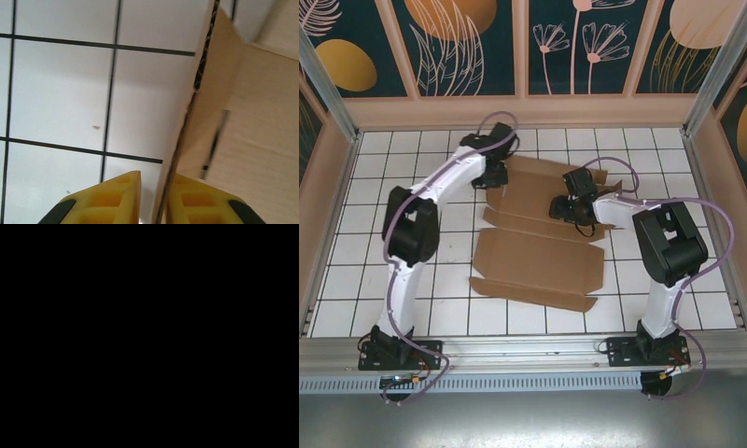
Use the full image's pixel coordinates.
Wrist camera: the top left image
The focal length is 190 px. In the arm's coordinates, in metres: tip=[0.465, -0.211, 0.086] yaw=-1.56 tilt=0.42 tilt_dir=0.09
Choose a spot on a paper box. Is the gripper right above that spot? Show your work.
Paper box: pixel (252, 131)
Going straight down, the gripper lands at: (154, 146)
Error right in the image ≈ 0.086 m
Error up in the image ≈ 0.014 m
Image right, in the arm's axes = (cos(yaw), sin(yaw)) = (cos(-1.56), sin(-1.56)) = (0.011, -1.000)
Image up, in the arm's axes = (-sin(yaw), cos(yaw)) = (1.000, 0.011)
Move = error right * image right + error up * image up = 0.086 * (0.011, -1.000) + 0.014 * (1.000, 0.011) = (0.015, -0.086) m
Goal = tip + move = (0.465, -0.211) + (0.015, -0.086) = (0.480, -0.297) m
Distance to move = sqrt(0.015^2 + (-0.086)^2) = 0.087 m
Lined up (within 0.02 m)? 0.087 >= 0.02, so no
